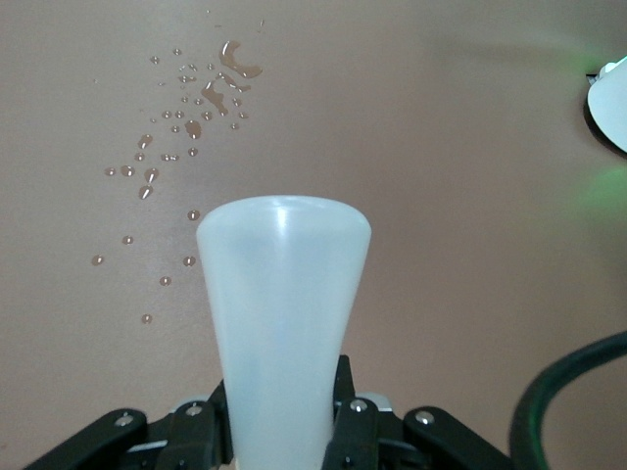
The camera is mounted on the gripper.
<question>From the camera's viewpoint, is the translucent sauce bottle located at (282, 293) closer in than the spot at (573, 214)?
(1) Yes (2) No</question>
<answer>1</answer>
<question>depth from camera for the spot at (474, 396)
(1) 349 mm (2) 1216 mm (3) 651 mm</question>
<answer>1</answer>
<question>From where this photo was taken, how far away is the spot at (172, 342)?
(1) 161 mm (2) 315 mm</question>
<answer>2</answer>
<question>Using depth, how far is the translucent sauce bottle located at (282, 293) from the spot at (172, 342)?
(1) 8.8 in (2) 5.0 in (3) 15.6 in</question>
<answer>1</answer>
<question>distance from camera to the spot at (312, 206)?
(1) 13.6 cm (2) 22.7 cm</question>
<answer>1</answer>
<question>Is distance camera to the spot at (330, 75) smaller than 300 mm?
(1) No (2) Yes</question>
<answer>1</answer>
